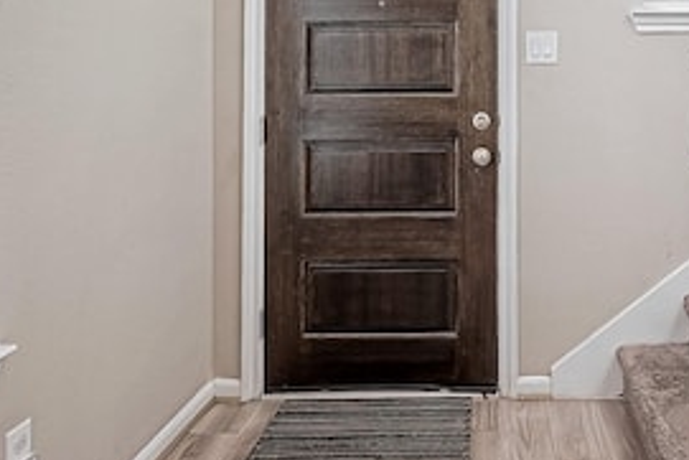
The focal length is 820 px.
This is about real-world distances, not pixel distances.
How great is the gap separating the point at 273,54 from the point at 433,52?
59 centimetres

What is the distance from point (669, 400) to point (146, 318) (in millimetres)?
1557

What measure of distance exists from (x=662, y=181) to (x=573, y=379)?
0.79 m

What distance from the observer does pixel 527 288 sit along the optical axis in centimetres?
296

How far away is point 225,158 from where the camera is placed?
124 inches

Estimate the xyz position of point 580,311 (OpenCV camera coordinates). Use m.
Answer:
(0.86, 0.30, 2.93)

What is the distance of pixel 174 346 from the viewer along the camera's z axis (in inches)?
113

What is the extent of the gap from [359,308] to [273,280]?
332 millimetres

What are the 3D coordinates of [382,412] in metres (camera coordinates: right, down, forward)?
(0.15, 0.62, 2.95)

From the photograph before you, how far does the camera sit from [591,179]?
286 centimetres

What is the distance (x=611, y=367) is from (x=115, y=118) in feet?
6.04

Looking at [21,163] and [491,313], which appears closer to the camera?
[21,163]

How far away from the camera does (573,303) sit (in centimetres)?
293

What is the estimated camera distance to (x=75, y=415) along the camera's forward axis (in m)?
2.21

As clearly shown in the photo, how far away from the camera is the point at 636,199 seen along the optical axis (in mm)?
2840

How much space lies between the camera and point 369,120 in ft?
9.90

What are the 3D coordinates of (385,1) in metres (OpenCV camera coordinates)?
(0.15, -0.83, 2.93)

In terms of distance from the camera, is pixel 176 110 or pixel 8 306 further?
pixel 176 110

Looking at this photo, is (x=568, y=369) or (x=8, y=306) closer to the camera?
(x=8, y=306)

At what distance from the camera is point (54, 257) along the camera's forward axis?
2.07m

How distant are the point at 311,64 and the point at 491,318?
114 centimetres
